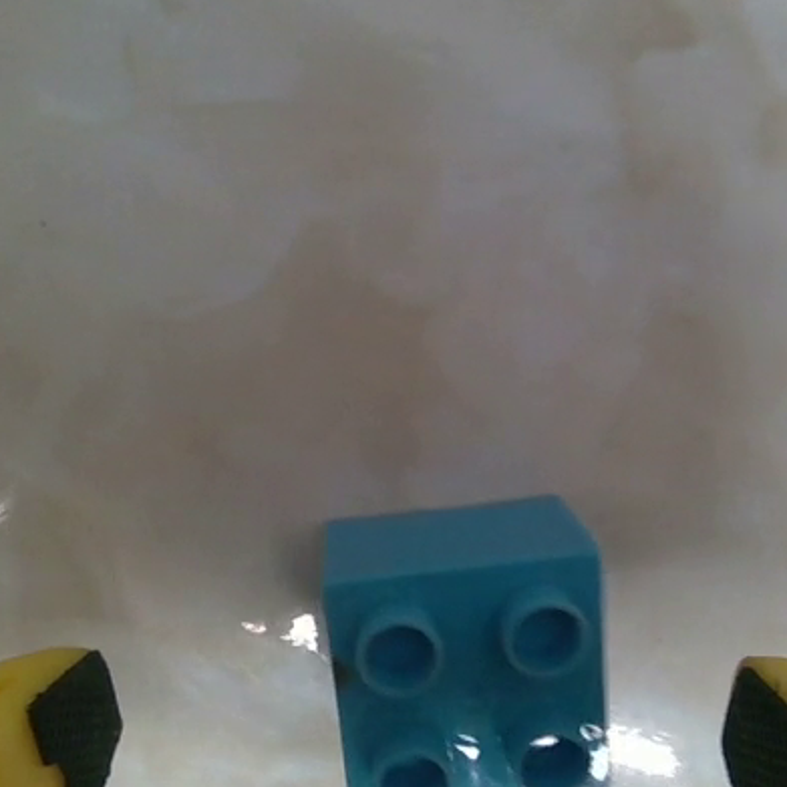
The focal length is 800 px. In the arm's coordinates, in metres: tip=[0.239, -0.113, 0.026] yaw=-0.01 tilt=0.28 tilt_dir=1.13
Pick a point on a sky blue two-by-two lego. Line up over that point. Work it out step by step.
Sky blue two-by-two lego: pixel (461, 659)
Where the gripper would land: (418, 692)
Offset right in the picture ≈ 0.005 m
Offset up in the picture ≈ 0.007 m
Picture right, in the arm's axes = (cos(yaw), sin(yaw)) = (cos(-0.01), sin(-0.01)) = (1.000, -0.010)
Picture up, in the arm's axes = (-sin(yaw), cos(yaw)) = (0.010, 1.000)
Move = offset right × picture right + offset up × picture up = 0.005 × (1.000, -0.010) + 0.007 × (0.010, 1.000) = (0.005, 0.007) m
Target = tip + move = (0.239, -0.113) + (0.005, 0.007) = (0.244, -0.106) m
Length of the move = √(0.005² + 0.007²) = 0.009 m
Lined up already (within 0.02 m)? 0.009 < 0.02, so yes
